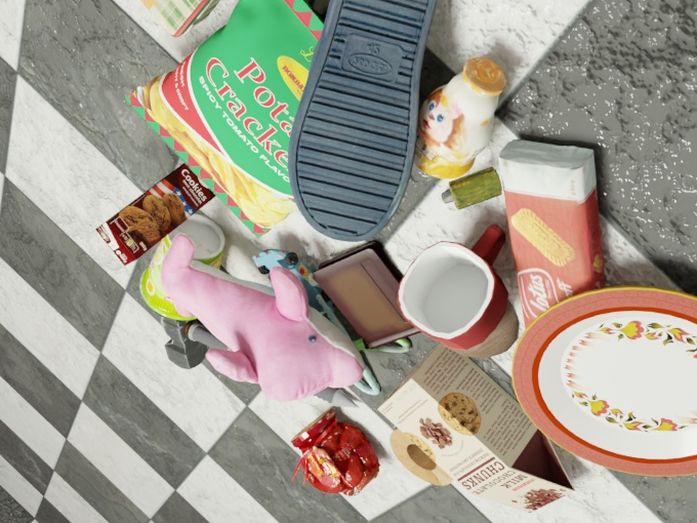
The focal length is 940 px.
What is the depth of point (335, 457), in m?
1.179
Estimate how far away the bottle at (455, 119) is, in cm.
76.7
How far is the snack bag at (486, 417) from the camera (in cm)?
102.5
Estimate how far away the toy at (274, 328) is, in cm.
105.1
